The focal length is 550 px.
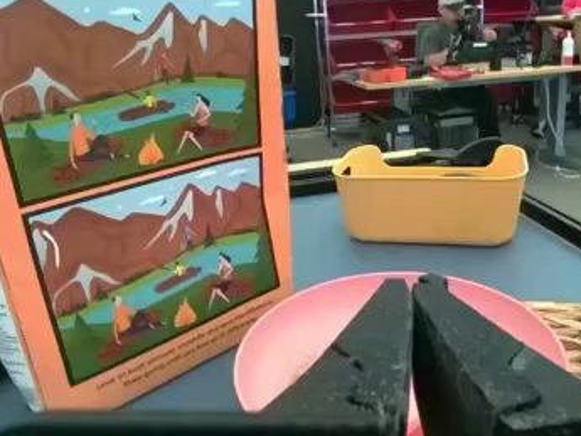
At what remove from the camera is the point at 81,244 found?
12.83 inches

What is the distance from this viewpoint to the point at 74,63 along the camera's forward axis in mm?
295

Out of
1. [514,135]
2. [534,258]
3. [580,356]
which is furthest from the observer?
[514,135]

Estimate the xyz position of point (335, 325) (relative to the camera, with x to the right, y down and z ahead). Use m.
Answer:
(0.034, 0.077, 0.386)

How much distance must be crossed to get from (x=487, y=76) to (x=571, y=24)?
2.365ft

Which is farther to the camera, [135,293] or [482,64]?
[482,64]

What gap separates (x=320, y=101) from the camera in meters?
4.255

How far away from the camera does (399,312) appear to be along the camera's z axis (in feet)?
0.278

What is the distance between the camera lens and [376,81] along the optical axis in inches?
118.89

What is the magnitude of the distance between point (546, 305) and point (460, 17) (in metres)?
3.206

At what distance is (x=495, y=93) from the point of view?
150.53 inches

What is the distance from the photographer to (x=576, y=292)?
0.438 m

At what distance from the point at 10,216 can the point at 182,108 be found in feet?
0.368

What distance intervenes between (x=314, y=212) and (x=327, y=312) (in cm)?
31.5

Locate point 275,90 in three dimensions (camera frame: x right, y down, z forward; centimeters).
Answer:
(-0.9, -9.0, 38.1)

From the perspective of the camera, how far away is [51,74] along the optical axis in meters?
0.290

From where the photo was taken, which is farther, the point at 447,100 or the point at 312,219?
the point at 447,100

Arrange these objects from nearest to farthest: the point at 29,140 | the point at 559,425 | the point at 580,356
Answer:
the point at 559,425
the point at 29,140
the point at 580,356

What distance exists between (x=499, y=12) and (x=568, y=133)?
1171 mm

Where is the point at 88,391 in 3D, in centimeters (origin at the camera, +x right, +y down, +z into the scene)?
(-12.2, 10.6, 34.9)

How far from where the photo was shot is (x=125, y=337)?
1.172 feet

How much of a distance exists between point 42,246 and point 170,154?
3.49 inches

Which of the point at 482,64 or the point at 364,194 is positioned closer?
the point at 364,194
